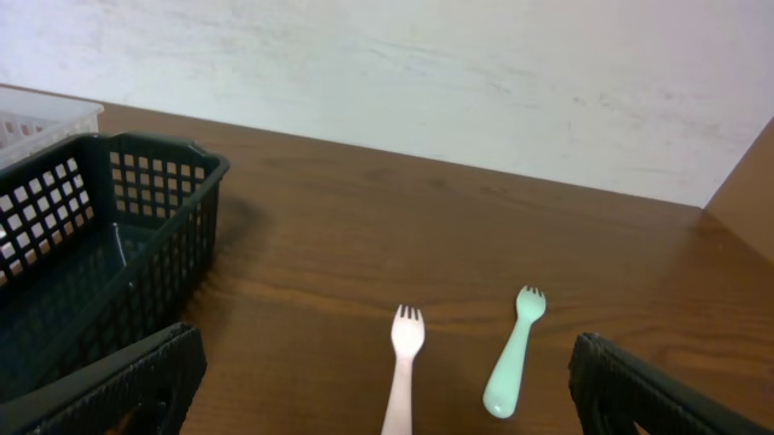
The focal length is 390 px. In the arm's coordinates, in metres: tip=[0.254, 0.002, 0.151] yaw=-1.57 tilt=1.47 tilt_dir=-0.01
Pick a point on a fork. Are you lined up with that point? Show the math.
Fork: pixel (406, 334)
Spot straight below the gripper: below the picture
Error right in the picture ≈ 0.035 m
Error up in the picture ≈ 0.153 m
Picture right, in the arm's axes = (cos(yaw), sin(yaw)) = (cos(-1.57), sin(-1.57)) = (0.001, -1.000)
Picture up, in the arm's axes = (-sin(yaw), cos(yaw)) = (1.000, 0.001)
Move = error right * picture right + error up * picture up = 0.035 * (0.001, -1.000) + 0.153 * (1.000, 0.001) = (0.153, -0.035) m
Goal = tip + move = (0.254, 0.002) + (0.153, -0.035) = (0.407, -0.033) m
Length of the move = sqrt(0.153^2 + (-0.035)^2) = 0.157 m
Lined up (within 0.02 m)? 0.157 >= 0.02, so no
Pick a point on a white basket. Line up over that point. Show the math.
White basket: pixel (28, 125)
Spot straight below the gripper: below the picture
Error right in the picture ≈ -0.331 m
Error up in the picture ≈ 0.292 m
Picture right, in the arm's axes = (cos(yaw), sin(yaw)) = (cos(-1.57), sin(-1.57)) = (0.001, -1.000)
Picture up, in the arm's axes = (-sin(yaw), cos(yaw)) = (1.000, 0.001)
Move = error right * picture right + error up * picture up = -0.331 * (0.001, -1.000) + 0.292 * (1.000, 0.001) = (0.292, 0.331) m
Goal = tip + move = (0.254, 0.002) + (0.292, 0.331) = (0.546, 0.333) m
Length of the move = sqrt(0.292^2 + 0.331^2) = 0.441 m
Lined up before moving (within 0.02 m)? 0.441 >= 0.02, so no
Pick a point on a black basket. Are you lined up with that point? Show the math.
Black basket: pixel (109, 198)
Spot straight below the gripper: below the picture
Error right in the picture ≈ -0.233 m
Error up in the picture ≈ 0.237 m
Picture right, in the arm's axes = (cos(yaw), sin(yaw)) = (cos(-1.57), sin(-1.57)) = (0.001, -1.000)
Picture up, in the arm's axes = (-sin(yaw), cos(yaw)) = (1.000, 0.001)
Move = error right * picture right + error up * picture up = -0.233 * (0.001, -1.000) + 0.237 * (1.000, 0.001) = (0.237, 0.233) m
Goal = tip + move = (0.254, 0.002) + (0.237, 0.233) = (0.491, 0.235) m
Length of the move = sqrt(0.237^2 + 0.233^2) = 0.332 m
Lined up (within 0.02 m)? 0.332 >= 0.02, so no
